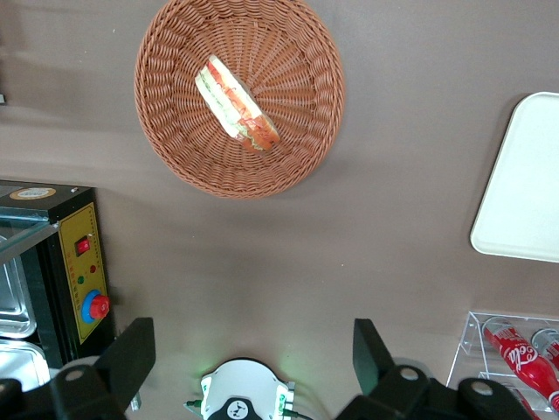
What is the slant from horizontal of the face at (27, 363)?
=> 1 degree
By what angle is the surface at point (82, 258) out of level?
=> 90 degrees
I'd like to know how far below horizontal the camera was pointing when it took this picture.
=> 69 degrees
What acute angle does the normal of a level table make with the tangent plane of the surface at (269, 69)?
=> 88 degrees
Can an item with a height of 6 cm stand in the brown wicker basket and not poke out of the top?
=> no
